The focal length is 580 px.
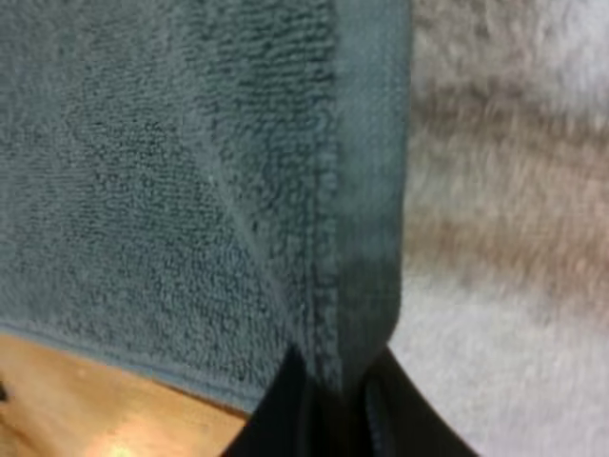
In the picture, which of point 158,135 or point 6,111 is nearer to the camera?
point 158,135

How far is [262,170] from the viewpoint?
0.460 ft

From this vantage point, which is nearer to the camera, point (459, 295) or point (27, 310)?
point (459, 295)

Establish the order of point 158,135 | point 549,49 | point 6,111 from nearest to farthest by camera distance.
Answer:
point 549,49 < point 158,135 < point 6,111

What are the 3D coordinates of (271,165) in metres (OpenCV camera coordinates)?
(-0.009, -0.017, 0.138)

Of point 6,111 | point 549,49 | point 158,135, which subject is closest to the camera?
point 549,49

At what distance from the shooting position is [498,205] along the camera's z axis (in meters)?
0.150

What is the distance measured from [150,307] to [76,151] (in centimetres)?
5.7

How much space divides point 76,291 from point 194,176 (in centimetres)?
8.4

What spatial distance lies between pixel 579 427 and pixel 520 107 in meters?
0.094

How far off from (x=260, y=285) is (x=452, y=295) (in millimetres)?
56

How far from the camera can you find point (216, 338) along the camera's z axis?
0.179 metres

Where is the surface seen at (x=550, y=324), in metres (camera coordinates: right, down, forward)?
(0.064, 0.023, 0.157)

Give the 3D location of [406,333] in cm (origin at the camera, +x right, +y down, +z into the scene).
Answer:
(3.1, 3.1, 18.7)

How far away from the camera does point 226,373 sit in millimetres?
180

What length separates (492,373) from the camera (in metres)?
0.175

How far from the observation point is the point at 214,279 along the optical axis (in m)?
0.173

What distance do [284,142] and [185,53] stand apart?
1.56 inches

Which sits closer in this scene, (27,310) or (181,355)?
(181,355)

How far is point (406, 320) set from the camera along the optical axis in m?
0.184

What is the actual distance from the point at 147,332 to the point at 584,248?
137mm

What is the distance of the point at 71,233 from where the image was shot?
0.681ft

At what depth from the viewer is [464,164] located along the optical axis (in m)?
0.150
